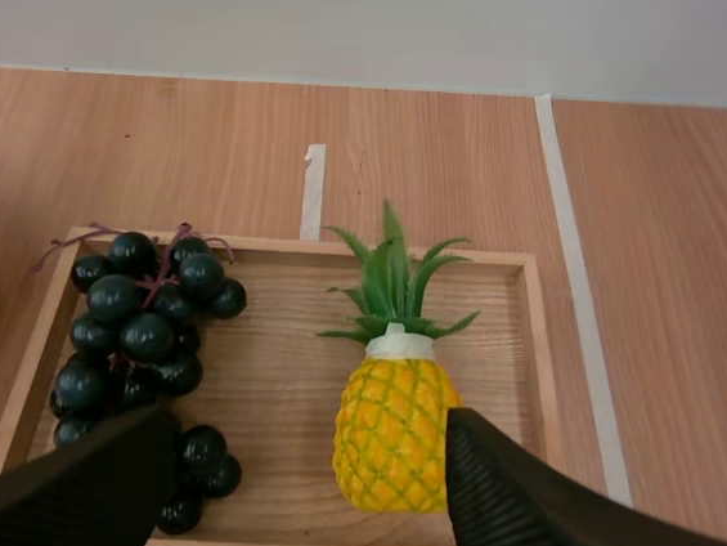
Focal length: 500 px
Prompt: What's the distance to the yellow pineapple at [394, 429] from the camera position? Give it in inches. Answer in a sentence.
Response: In camera coordinates, the yellow pineapple at [394, 429] has a depth of 7.6 inches.

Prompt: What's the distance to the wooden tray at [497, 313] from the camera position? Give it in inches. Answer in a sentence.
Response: In camera coordinates, the wooden tray at [497, 313] has a depth of 11.0 inches.

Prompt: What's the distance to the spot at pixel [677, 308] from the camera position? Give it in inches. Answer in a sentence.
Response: In camera coordinates, the spot at pixel [677, 308] has a depth of 11.6 inches.

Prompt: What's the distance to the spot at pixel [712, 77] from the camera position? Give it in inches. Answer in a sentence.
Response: In camera coordinates, the spot at pixel [712, 77] has a depth of 14.2 inches.

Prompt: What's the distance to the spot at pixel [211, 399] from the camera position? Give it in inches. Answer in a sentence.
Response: In camera coordinates, the spot at pixel [211, 399] has a depth of 9.9 inches.

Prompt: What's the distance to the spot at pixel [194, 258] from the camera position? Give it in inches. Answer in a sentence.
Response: In camera coordinates, the spot at pixel [194, 258] has a depth of 9.0 inches.

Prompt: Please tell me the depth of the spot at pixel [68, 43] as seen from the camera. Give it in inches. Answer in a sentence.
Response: The spot at pixel [68, 43] lies at roughly 13.8 inches from the camera.

